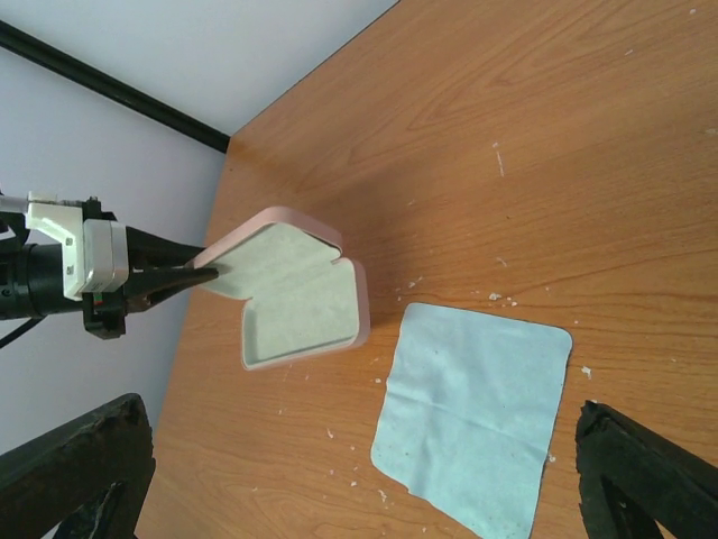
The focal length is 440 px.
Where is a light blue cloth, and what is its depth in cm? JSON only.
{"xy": [475, 384], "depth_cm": 29.5}
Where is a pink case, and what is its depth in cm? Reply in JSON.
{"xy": [267, 263], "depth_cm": 37.1}
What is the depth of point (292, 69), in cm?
72.0
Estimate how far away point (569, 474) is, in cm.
23.4
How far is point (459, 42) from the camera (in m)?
0.42
